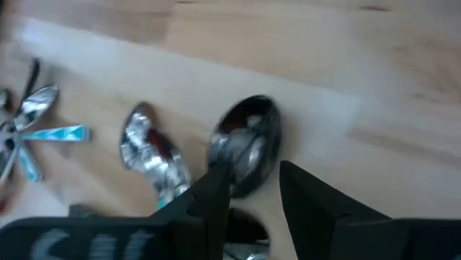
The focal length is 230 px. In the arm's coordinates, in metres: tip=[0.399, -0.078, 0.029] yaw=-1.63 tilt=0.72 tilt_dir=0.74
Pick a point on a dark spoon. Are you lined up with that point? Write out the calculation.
Dark spoon: at (245, 145)
Where the gripper would land if lowered vertically: (263, 170)
Error right in the picture ≈ -0.008 m
Error up in the picture ≈ 0.013 m
Picture right, in the arm's axes = (cos(yaw), sin(yaw)) = (cos(-1.63), sin(-1.63)) = (-0.059, -0.998)
Picture up, in the arm's axes = (-sin(yaw), cos(yaw)) = (0.998, -0.059)
Move = error right × picture right + error up × picture up = -0.008 × (-0.059, -0.998) + 0.013 × (0.998, -0.059) = (0.013, 0.007) m
New position = tip + move = (0.399, -0.078) + (0.013, 0.007) = (0.412, -0.071) m
Length of the move = √(0.013² + 0.007²) = 0.015 m
Lined up (within 0.02 m)? 0.015 < 0.02, so yes
